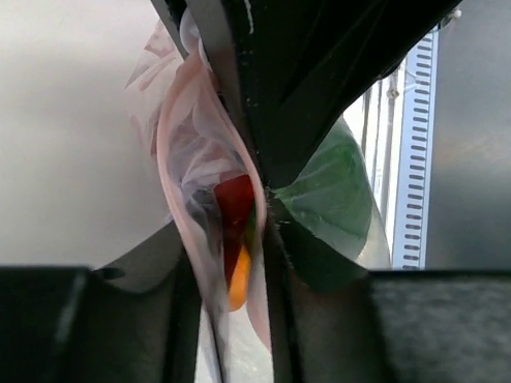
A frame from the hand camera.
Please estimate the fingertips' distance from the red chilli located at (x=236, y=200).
0.028 meters
